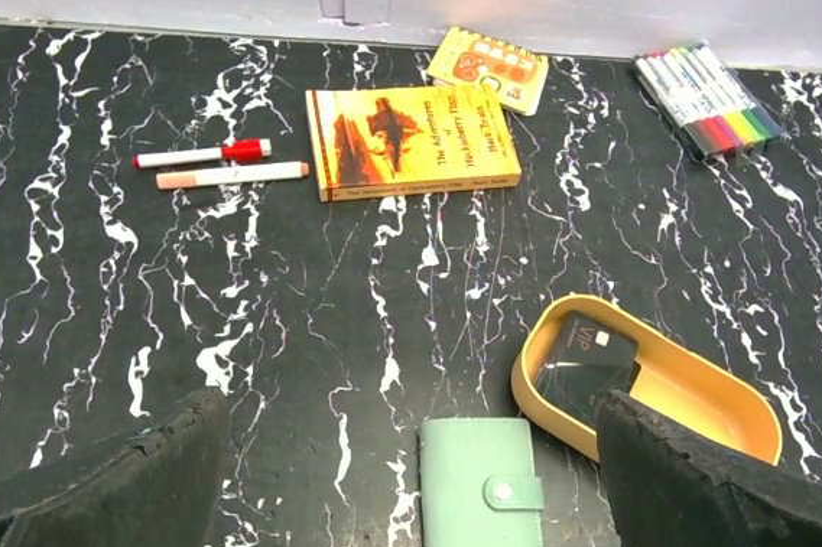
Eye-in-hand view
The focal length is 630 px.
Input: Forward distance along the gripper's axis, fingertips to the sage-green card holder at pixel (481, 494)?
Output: Approximately 98 mm.
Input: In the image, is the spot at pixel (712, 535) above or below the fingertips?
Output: In the image, the spot at pixel (712, 535) is below the fingertips.
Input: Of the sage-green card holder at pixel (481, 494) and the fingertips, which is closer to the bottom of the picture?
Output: The sage-green card holder at pixel (481, 494) is nearer the bottom of the picture than the fingertips.
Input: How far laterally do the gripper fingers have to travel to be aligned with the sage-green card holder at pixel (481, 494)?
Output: Close to 42 mm to the right.
